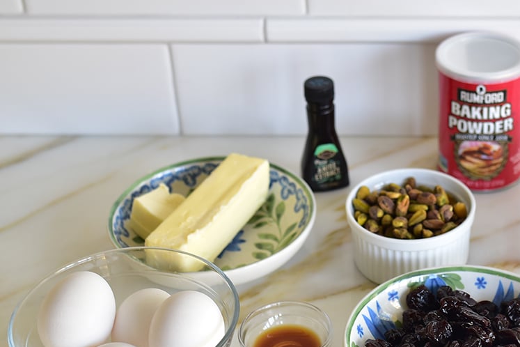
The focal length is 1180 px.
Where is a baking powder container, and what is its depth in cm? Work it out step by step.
Pixel: (482, 109)
Edges: (480, 32), (484, 189)
Apparent size = sqrt((484 - 480)^2 + (189 - 32)^2) = 157 px
Physical size: about 11.4 cm
Distance = focal length * physical size / apparent size = 1180 * 11.4 / 157 = 85.7 cm
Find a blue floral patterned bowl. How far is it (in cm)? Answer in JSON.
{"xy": [479, 289], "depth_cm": 76.0}
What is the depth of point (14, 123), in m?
0.938
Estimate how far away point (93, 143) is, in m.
0.936
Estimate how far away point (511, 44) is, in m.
0.870
